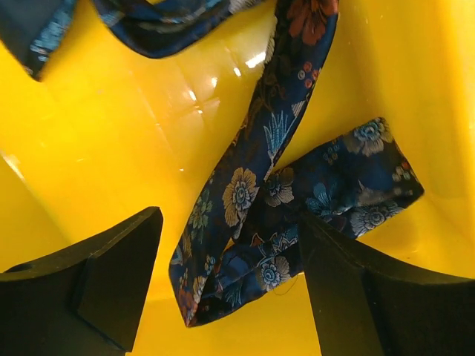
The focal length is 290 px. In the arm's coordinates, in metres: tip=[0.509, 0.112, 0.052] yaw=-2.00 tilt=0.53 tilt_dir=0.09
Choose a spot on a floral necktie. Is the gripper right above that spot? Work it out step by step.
Floral necktie: pixel (236, 251)
Where the gripper would land: (227, 218)
Offset right in the image ≈ 0.003 m
Offset up in the image ≈ -0.023 m
Image right, in the arm's axes = (cos(yaw), sin(yaw)) = (cos(-2.00), sin(-2.00)) = (-0.416, -0.909)
Image up, in the arm's axes = (-sin(yaw), cos(yaw)) = (0.909, -0.416)
Move = offset right × image right + offset up × image up = 0.003 × (-0.416, -0.909) + (-0.023) × (0.909, -0.416) = (-0.022, 0.007) m
Goal = tip + move = (0.509, 0.112) + (-0.022, 0.007) = (0.487, 0.119) m
Distance to move = √((-0.022)² + 0.007²) = 0.023 m
Lined up (within 0.02 m)? 0.023 ≥ 0.02, so no
